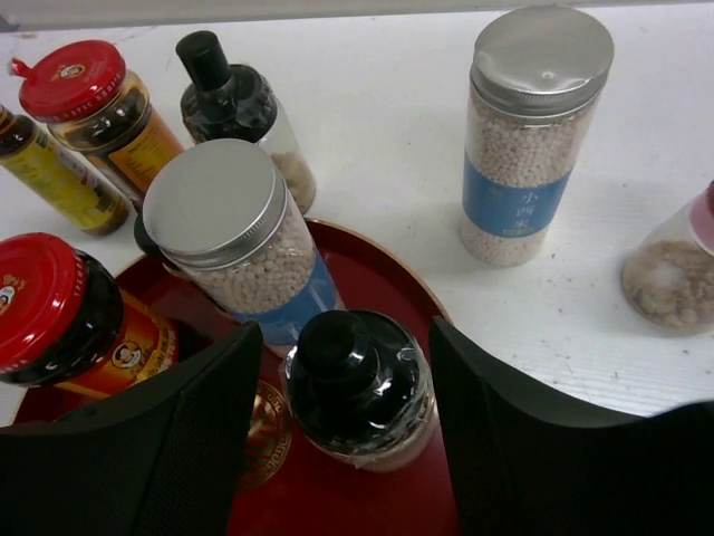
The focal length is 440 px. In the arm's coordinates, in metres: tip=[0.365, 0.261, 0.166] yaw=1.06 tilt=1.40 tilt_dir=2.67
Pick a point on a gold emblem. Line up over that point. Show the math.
Gold emblem: pixel (269, 440)
Where the gripper would land: (344, 328)
Error right in the picture ≈ -0.080 m
Error up in the picture ≈ -0.012 m
Picture right, in the arm's axes = (cos(yaw), sin(yaw)) = (cos(1.06), sin(1.06)) = (0.489, 0.872)
Picture up, in the arm's axes = (-sin(yaw), cos(yaw)) = (-0.872, 0.489)
Move = error right × picture right + error up × picture up = -0.080 × (0.489, 0.872) + (-0.012) × (-0.872, 0.489) = (-0.029, -0.076) m
Target = tip + move = (0.365, 0.261) + (-0.029, -0.076) = (0.336, 0.185) m
Distance to move = √((-0.029)² + (-0.076)²) = 0.081 m
Lined up already (within 0.02 m)? 0.081 ≥ 0.02, so no
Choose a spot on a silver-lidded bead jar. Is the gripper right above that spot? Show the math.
Silver-lidded bead jar: pixel (541, 58)
Where the gripper would land: (344, 328)
Error right in the picture ≈ 0.085 m
Error up in the picture ≈ 0.110 m
Picture right, in the arm's axes = (cos(yaw), sin(yaw)) = (cos(1.06), sin(1.06)) = (0.489, 0.872)
Picture up, in the arm's axes = (-sin(yaw), cos(yaw)) = (-0.872, 0.489)
Move = error right × picture right + error up × picture up = 0.085 × (0.489, 0.872) + 0.110 × (-0.872, 0.489) = (-0.054, 0.128) m
Target = tip + move = (0.365, 0.261) + (-0.054, 0.128) = (0.311, 0.389) m
Distance to move = √((-0.054)² + 0.128²) = 0.139 m
Lined up (within 0.02 m)? 0.139 ≥ 0.02, so no
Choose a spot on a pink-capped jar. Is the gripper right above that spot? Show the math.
Pink-capped jar: pixel (667, 276)
Where the gripper would land: (344, 328)
Error right in the picture ≈ 0.158 m
Error up in the picture ≈ 0.059 m
Picture right, in the arm's axes = (cos(yaw), sin(yaw)) = (cos(1.06), sin(1.06)) = (0.489, 0.872)
Picture up, in the arm's axes = (-sin(yaw), cos(yaw)) = (-0.872, 0.489)
Move = error right × picture right + error up × picture up = 0.158 × (0.489, 0.872) + 0.059 × (-0.872, 0.489) = (0.026, 0.167) m
Target = tip + move = (0.365, 0.261) + (0.026, 0.167) = (0.391, 0.428) m
Distance to move = √(0.026² + 0.167²) = 0.169 m
Lined up (within 0.02 m)? 0.169 ≥ 0.02, so no
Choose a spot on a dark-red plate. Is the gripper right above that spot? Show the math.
Dark-red plate: pixel (296, 491)
Where the gripper would land: (344, 328)
Error right in the picture ≈ -0.062 m
Error up in the picture ≈ -0.041 m
Picture right, in the arm's axes = (cos(yaw), sin(yaw)) = (cos(1.06), sin(1.06)) = (0.489, 0.872)
Picture up, in the arm's axes = (-sin(yaw), cos(yaw)) = (-0.872, 0.489)
Move = error right × picture right + error up × picture up = -0.062 × (0.489, 0.872) + (-0.041) × (-0.872, 0.489) = (0.005, -0.074) m
Target = tip + move = (0.365, 0.261) + (0.005, -0.074) = (0.370, 0.187) m
Distance to move = √(0.005² + (-0.074)²) = 0.074 m
Lined up (within 0.02 m)? 0.074 ≥ 0.02, so no
